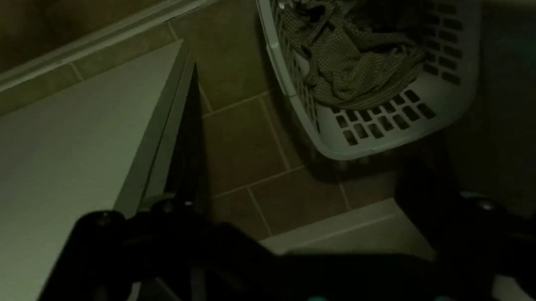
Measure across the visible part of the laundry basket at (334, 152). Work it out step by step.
Physical size ~ 47.7 cm
Opposite edges: (268, 53), (479, 53)
Size in the image = 479 - 268 = 211 px
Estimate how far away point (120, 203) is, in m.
0.361
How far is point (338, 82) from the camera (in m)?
0.992
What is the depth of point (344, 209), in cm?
135.3
